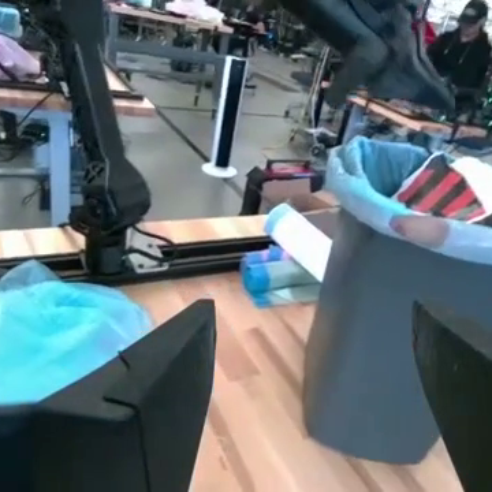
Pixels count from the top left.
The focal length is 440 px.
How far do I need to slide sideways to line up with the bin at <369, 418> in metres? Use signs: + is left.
-0.079
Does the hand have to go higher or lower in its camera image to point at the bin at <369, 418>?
down
